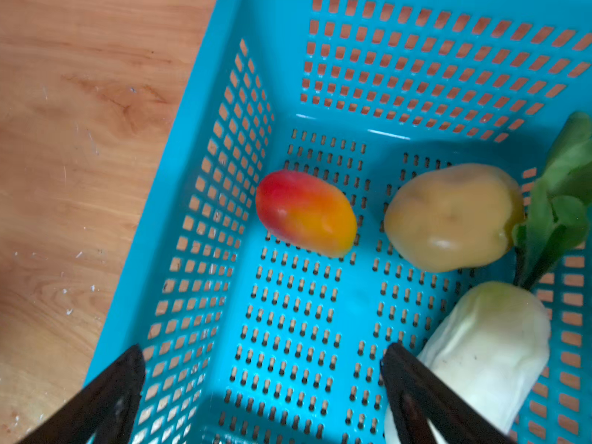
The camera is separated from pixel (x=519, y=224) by 17 centimetres.
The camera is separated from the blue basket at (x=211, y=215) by 15 centimetres.
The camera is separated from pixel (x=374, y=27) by 16 centimetres.
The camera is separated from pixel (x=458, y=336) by 17 centimetres.
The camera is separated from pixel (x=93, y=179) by 22 centimetres.
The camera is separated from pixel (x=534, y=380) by 16 centimetres.
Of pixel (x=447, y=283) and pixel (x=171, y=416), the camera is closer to pixel (x=171, y=416).
